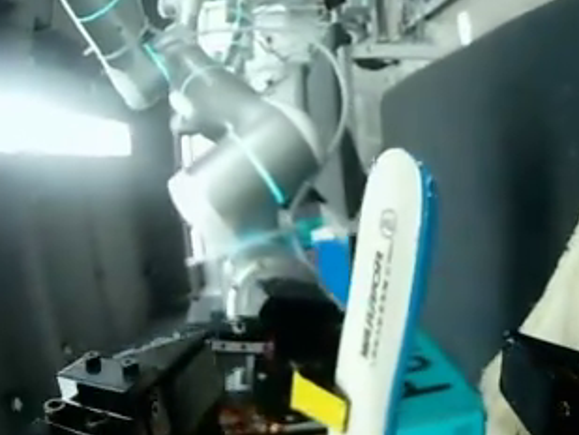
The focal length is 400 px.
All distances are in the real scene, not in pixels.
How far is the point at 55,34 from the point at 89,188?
1640mm

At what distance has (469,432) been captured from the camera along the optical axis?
383mm

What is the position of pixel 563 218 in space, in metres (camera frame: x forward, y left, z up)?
(0.243, -0.200, -0.002)

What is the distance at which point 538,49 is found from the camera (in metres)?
0.241

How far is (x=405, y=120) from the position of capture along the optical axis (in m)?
0.592

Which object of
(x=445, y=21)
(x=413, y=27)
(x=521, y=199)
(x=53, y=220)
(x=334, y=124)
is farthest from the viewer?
(x=53, y=220)

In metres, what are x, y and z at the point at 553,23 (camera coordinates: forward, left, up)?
(0.216, -0.187, 0.143)

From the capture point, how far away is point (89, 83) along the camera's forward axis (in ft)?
11.455

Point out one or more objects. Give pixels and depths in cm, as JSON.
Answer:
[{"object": "insole", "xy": [379, 362], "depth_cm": 15.8}]

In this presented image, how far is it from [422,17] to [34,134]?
2371mm

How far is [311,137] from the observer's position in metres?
0.411

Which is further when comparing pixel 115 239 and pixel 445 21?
pixel 115 239

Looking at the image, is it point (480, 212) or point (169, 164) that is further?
point (169, 164)

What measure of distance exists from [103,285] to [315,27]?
3966mm

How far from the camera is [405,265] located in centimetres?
14.5

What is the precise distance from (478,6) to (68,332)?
3.965 m

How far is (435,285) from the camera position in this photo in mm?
533

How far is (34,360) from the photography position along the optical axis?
8.602 ft
